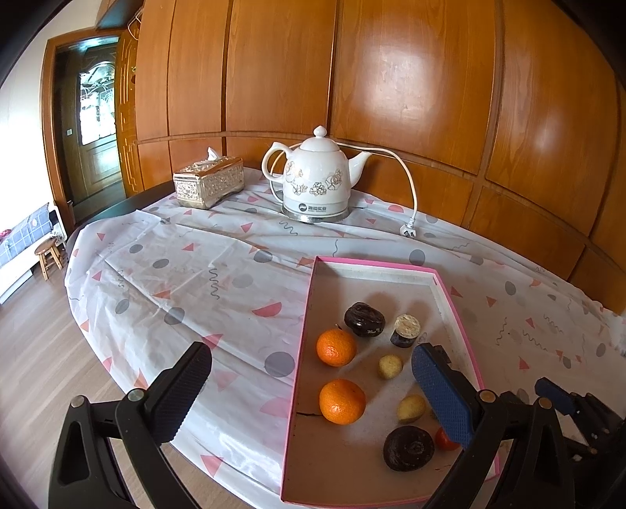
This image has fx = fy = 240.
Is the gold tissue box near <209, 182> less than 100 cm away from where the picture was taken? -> yes
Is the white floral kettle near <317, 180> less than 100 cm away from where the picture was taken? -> yes
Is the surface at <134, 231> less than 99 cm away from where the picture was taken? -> yes
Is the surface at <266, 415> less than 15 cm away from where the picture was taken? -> no
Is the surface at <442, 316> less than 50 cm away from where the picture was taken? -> yes
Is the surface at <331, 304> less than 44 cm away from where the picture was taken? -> yes
